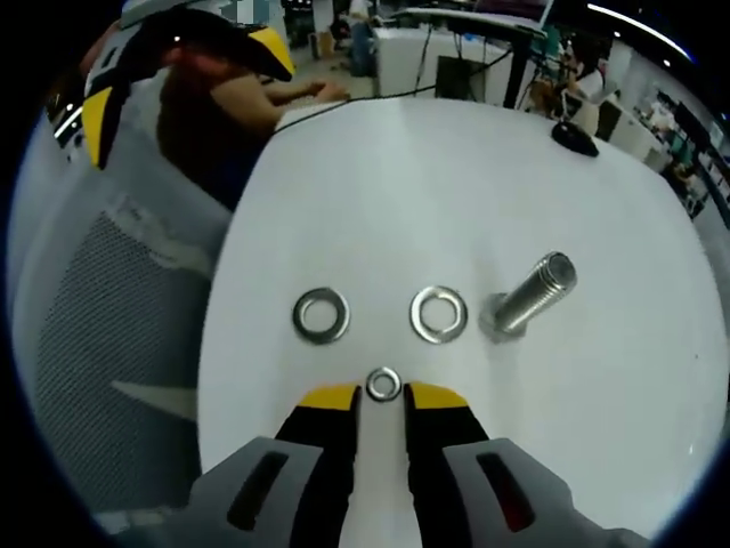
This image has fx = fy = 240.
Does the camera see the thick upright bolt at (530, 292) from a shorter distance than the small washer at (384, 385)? Yes
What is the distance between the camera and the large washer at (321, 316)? 14.5 centimetres
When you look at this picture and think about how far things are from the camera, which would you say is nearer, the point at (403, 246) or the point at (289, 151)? The point at (403, 246)
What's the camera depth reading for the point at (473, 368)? 12.5 centimetres
